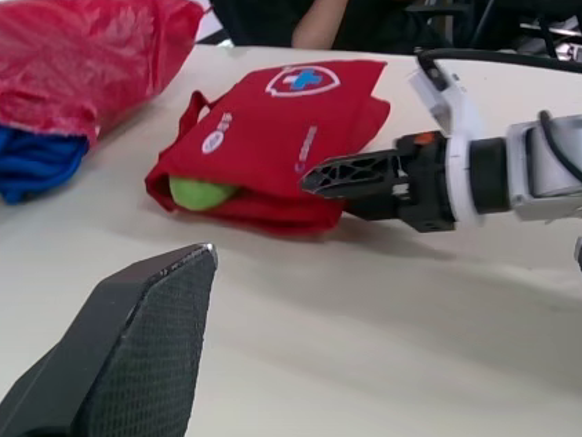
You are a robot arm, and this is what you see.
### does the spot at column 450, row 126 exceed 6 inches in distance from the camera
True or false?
true

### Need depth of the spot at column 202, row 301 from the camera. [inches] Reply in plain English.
From the viewpoint of this photo, the spot at column 202, row 301 is 3.9 inches away.

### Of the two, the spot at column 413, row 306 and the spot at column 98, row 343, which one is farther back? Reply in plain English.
Between the spot at column 413, row 306 and the spot at column 98, row 343, the object deeper in the scene is the spot at column 413, row 306.

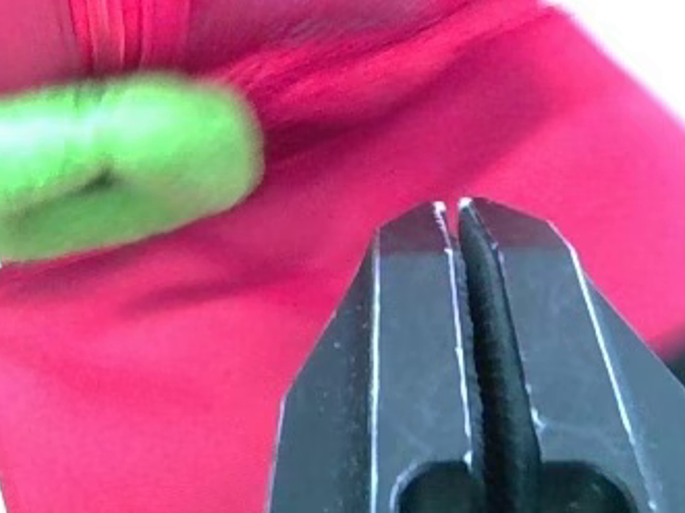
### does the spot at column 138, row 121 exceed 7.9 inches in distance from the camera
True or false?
false

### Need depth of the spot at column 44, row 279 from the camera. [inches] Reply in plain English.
From the viewpoint of this photo, the spot at column 44, row 279 is 5.7 inches away.

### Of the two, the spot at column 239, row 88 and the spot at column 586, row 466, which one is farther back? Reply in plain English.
Between the spot at column 239, row 88 and the spot at column 586, row 466, the object deeper in the scene is the spot at column 239, row 88.

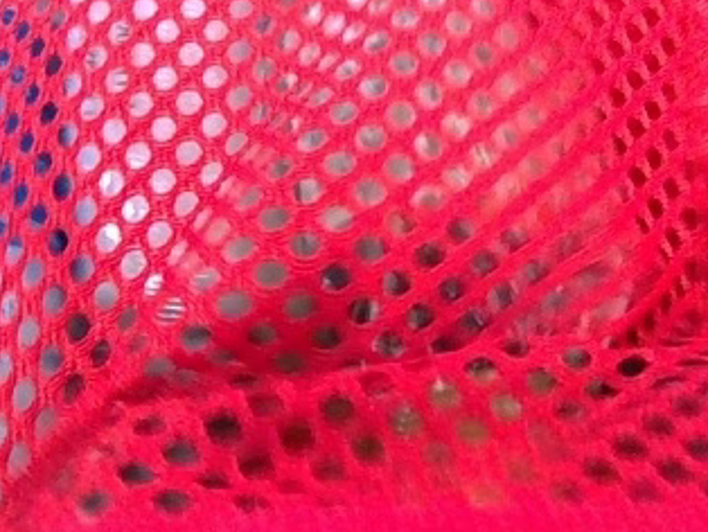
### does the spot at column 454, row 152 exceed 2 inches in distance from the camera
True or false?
true

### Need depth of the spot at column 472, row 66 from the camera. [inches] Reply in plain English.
From the viewpoint of this photo, the spot at column 472, row 66 is 3.9 inches away.

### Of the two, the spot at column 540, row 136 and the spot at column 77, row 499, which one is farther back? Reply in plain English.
Between the spot at column 540, row 136 and the spot at column 77, row 499, the object deeper in the scene is the spot at column 540, row 136.

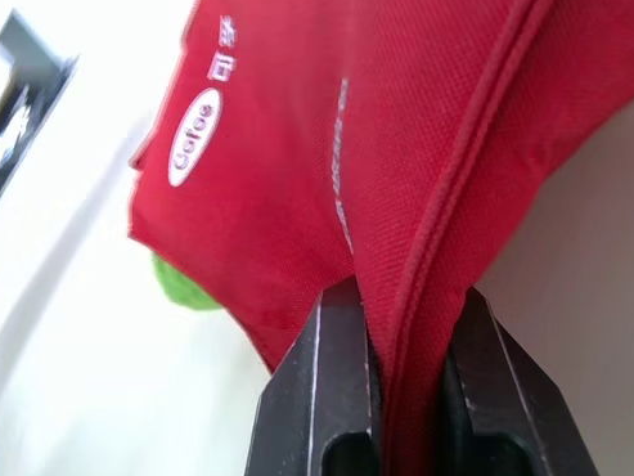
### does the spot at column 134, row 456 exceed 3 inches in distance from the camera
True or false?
true

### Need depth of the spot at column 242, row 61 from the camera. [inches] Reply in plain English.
From the viewpoint of this photo, the spot at column 242, row 61 is 6.2 inches away.

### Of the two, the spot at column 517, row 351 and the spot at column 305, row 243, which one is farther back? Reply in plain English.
Between the spot at column 517, row 351 and the spot at column 305, row 243, the object deeper in the scene is the spot at column 305, row 243.

